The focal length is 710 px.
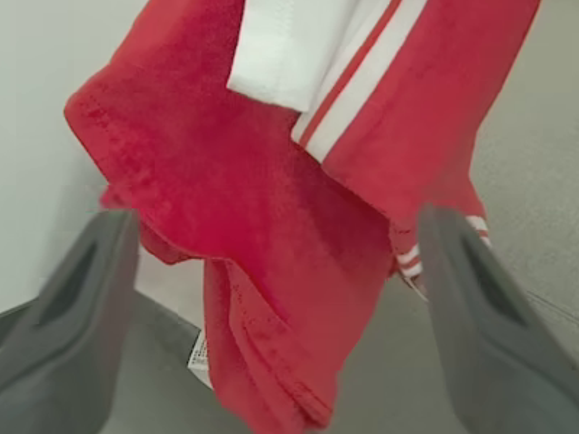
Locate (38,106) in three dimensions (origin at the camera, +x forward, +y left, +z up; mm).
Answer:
(669, 239, 105)

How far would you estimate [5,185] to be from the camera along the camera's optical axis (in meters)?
0.693

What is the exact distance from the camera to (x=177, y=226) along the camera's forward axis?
0.968 ft

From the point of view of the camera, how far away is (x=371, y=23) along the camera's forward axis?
0.243m

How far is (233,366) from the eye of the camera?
338 mm

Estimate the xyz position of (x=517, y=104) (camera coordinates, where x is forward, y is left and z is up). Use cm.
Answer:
(66.2, -21.6, 10.6)

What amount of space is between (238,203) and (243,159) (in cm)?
1.9

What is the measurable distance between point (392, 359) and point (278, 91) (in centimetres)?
35.5

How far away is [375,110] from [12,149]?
522mm

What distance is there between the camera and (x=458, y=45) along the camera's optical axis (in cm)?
24.5

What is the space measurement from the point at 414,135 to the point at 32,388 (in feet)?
0.620

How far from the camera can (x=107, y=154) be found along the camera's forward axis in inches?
11.39

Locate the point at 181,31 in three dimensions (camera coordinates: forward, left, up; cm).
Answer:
(25.2, 3.9, 6.7)

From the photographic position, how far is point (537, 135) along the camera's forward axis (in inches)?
24.29

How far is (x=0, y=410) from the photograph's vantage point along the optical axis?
0.074 m

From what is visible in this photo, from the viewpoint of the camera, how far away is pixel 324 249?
30.3 cm
